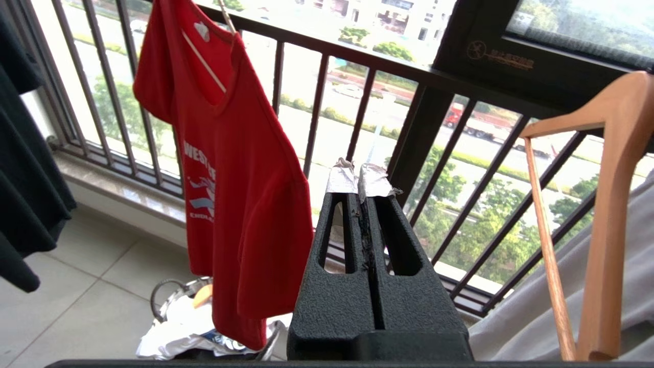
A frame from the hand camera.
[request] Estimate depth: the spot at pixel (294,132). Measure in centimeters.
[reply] Approximately 107.1 cm
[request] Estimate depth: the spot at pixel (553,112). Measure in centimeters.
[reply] Approximately 72.2 cm
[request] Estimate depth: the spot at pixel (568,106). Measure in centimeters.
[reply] Approximately 73.0 cm
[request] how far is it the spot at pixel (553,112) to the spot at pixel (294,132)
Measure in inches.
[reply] Approximately 27.4 in
